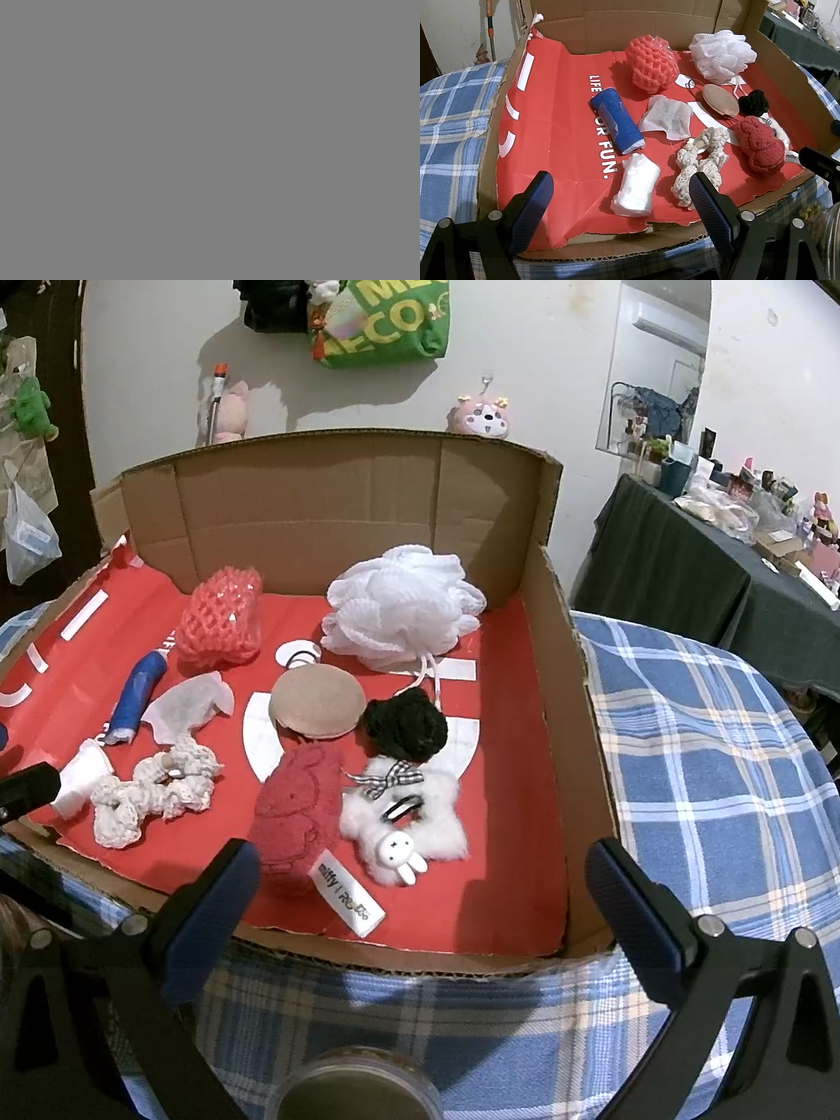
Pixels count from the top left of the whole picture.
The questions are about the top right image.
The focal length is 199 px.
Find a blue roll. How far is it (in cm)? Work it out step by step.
Pixel: (617, 121)
Edge pixels: (607, 128), (629, 114)
Span in pixels = sqrt((629 - 607)^2 + (128 - 114)^2) = 26 px
Real span: about 2.5 cm
Distance = focal length * real span / span in pixels = 199 * 2.5 / 26 = 19.1 cm
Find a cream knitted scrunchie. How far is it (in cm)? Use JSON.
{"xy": [699, 163], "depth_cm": 15.5}
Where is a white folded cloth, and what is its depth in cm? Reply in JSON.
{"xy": [636, 189], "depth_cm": 13.7}
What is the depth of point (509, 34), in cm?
101.2
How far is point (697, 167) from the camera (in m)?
0.150
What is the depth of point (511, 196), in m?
0.115
